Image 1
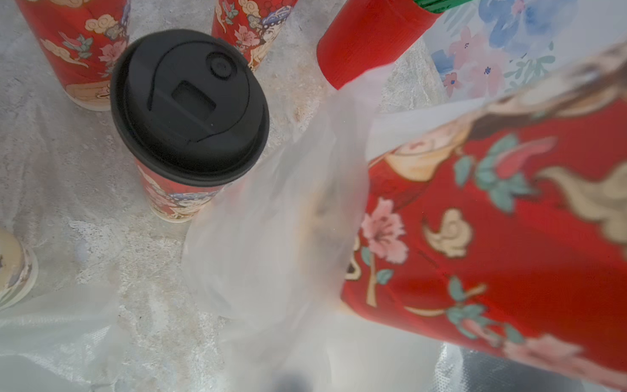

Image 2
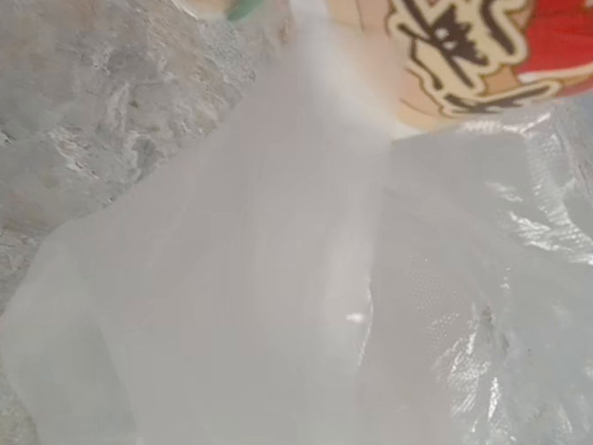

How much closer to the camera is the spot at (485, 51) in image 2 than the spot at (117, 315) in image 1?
126 mm
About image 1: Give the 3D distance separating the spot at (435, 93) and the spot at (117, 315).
616 mm
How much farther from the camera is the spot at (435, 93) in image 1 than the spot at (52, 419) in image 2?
291 mm
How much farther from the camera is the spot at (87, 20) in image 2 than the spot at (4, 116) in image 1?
135 mm
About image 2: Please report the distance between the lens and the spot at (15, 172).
332 mm
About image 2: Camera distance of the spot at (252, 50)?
440 mm
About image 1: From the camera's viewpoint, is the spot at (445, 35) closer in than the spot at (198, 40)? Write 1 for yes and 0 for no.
0
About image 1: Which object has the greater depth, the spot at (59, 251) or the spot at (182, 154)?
the spot at (59, 251)
